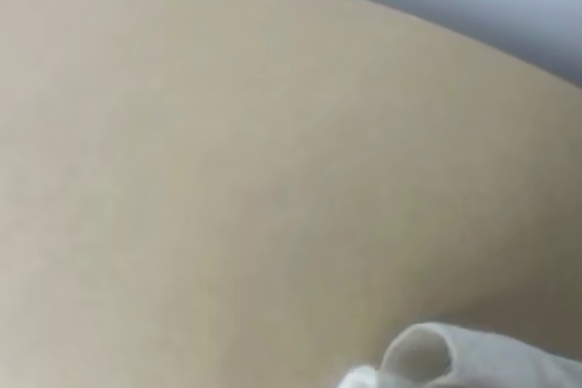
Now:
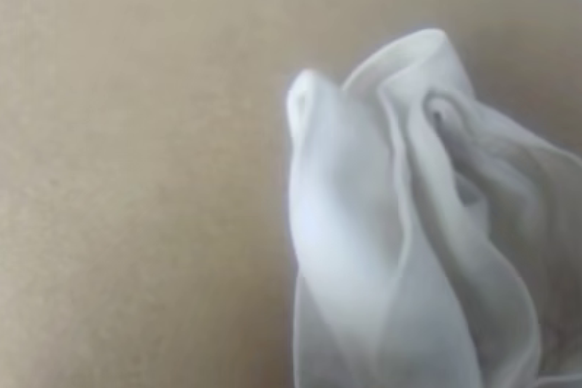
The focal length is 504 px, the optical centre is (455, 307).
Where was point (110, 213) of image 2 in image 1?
out of view
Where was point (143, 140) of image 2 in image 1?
out of view
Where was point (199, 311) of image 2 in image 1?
out of view
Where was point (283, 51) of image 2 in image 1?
[297, 354]
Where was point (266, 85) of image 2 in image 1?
out of view
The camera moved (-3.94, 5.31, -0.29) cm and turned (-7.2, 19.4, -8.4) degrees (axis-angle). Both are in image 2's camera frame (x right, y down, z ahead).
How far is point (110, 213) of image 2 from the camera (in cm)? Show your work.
Same point in image 1: out of view, so can't triangulate
Depth ≈ 8.4 cm
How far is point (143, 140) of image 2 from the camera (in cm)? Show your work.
Same point in image 1: out of view, so can't triangulate
Depth ≈ 8.8 cm
